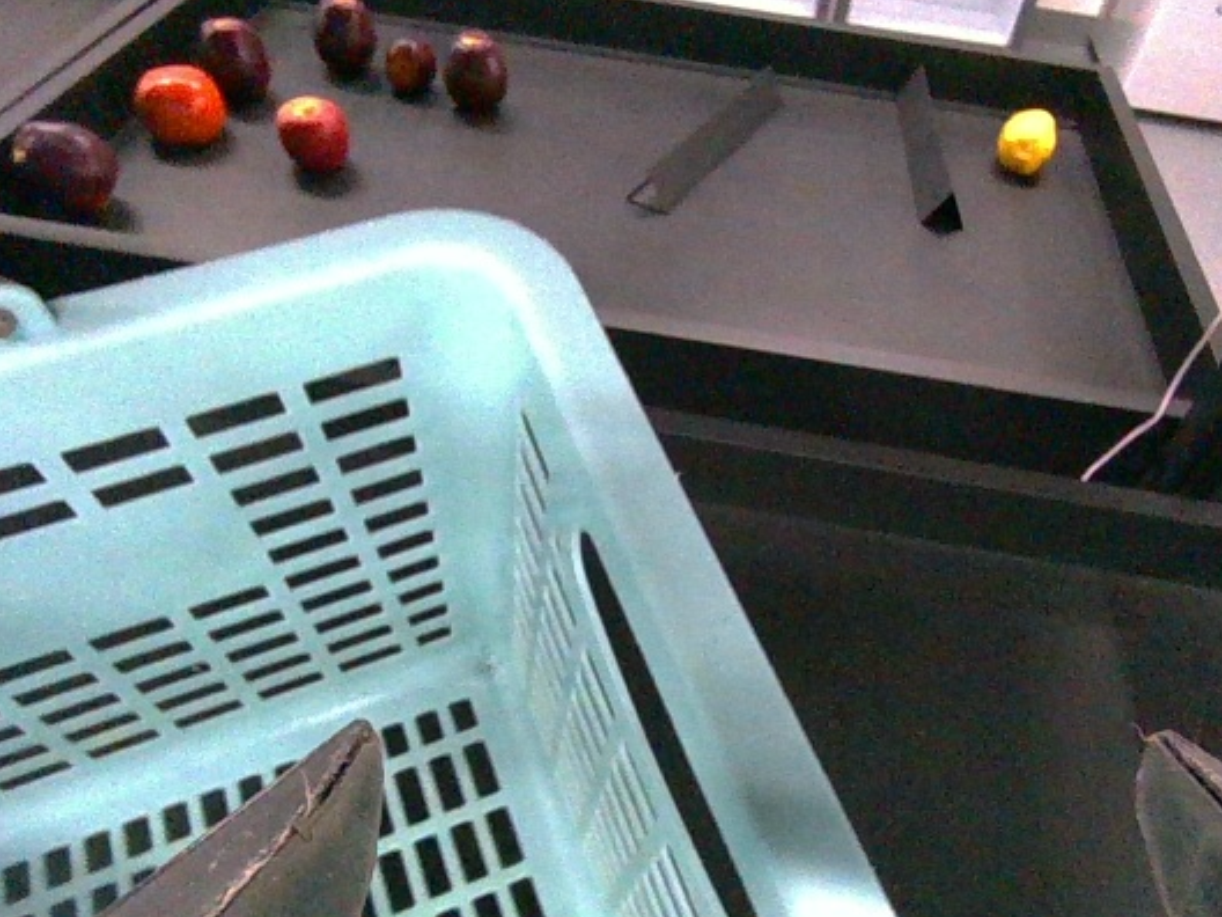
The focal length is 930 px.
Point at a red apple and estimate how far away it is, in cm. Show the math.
Position in the image: (308, 121)
Endpoints: (312, 96), (312, 172)
Apparent span = 172 − 96 = 76 px
Real span ≈ 7.0 cm
Depth = focal length × real span / apparent span = 930 × 7.0 / 76 = 85.7 cm
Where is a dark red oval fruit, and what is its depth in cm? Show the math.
Position in the image: (63, 160)
Endpoints: (45, 193), (87, 130)
Apparent span = √((87 − 45)² + (193 − 130)²) = 76 px
Real span ≈ 6.7 cm
Depth = focal length × real span / apparent span = 930 × 6.7 / 76 = 82.0 cm
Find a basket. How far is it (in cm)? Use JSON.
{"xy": [274, 496], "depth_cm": 25.9}
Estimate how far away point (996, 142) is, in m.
1.118
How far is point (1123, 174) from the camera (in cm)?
102.1
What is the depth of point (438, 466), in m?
0.274
